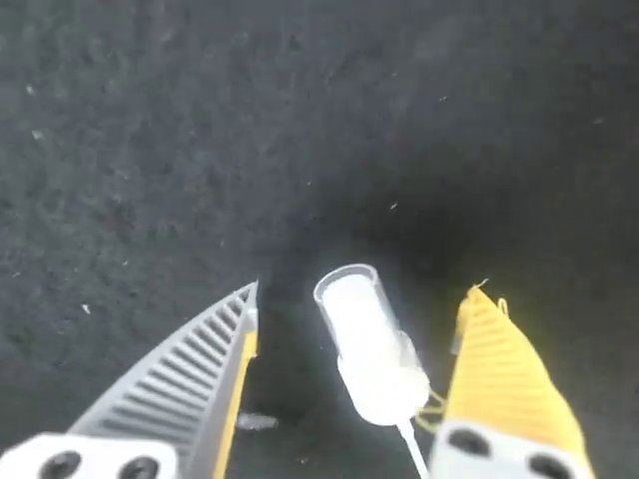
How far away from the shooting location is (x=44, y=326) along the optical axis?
13.9 centimetres

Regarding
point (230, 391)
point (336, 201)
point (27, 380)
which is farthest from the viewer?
point (27, 380)

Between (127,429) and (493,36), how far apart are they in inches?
4.41

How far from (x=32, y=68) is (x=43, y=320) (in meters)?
0.07

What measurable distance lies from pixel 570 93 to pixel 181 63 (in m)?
0.09

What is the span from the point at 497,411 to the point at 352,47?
83mm

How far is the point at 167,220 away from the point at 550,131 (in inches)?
4.03

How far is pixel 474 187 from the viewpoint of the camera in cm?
12.1

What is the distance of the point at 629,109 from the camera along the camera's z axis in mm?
112

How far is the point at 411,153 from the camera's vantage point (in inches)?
4.59

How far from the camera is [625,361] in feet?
0.48

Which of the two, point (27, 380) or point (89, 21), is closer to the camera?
point (89, 21)

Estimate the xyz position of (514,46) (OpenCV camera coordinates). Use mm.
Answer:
(48, -44, 106)

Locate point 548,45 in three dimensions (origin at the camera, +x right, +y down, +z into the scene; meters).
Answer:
(0.056, -0.044, 0.106)

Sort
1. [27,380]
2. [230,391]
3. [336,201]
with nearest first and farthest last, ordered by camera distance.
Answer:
1. [230,391]
2. [336,201]
3. [27,380]

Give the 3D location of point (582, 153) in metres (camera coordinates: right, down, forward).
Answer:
(0.071, -0.021, 0.117)

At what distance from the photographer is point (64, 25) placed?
0.335 ft

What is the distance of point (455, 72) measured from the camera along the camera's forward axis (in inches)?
4.25

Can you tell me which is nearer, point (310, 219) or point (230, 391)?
point (230, 391)

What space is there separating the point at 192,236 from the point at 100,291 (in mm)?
34

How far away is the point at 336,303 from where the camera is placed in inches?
4.81

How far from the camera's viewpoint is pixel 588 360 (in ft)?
0.48
